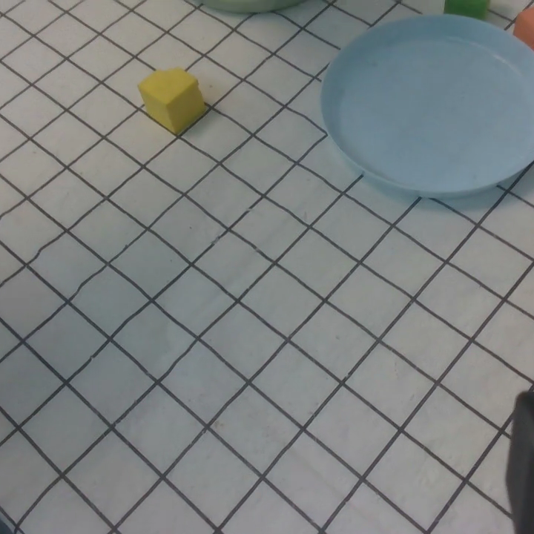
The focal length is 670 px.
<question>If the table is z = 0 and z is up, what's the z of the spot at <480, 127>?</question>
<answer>0 mm.</answer>
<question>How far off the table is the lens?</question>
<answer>427 mm.</answer>
